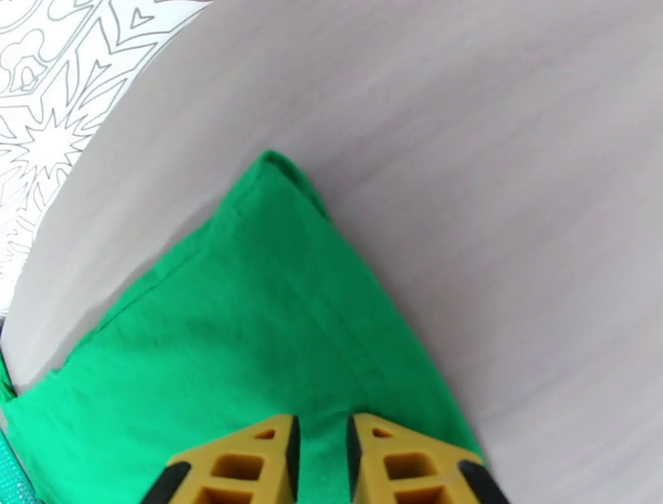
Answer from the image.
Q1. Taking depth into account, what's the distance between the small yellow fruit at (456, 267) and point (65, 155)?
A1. I'd need a view that shows the small yellow fruit, and this one doesn't.

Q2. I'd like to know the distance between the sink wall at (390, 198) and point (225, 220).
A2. I can't find the sink wall in this picture.

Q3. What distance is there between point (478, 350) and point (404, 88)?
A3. 6.9cm

